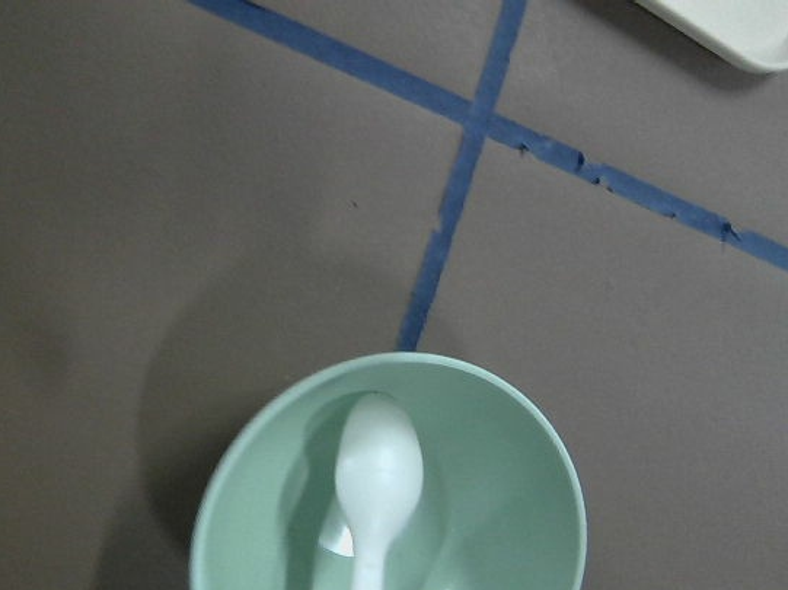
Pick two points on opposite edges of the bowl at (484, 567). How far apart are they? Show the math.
Real size ~ 13.3 cm
Edge pixels: (195, 525), (584, 525)
Size in pixels = 584 - 195 = 389 px
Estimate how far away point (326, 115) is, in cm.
25.4
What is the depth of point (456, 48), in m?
0.26
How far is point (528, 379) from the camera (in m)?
0.29
